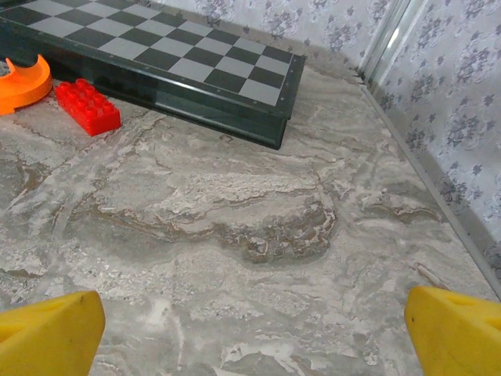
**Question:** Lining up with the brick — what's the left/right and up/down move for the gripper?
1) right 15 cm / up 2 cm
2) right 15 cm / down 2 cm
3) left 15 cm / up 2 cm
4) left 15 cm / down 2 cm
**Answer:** 3)

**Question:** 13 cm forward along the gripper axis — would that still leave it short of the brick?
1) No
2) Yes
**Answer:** 2)

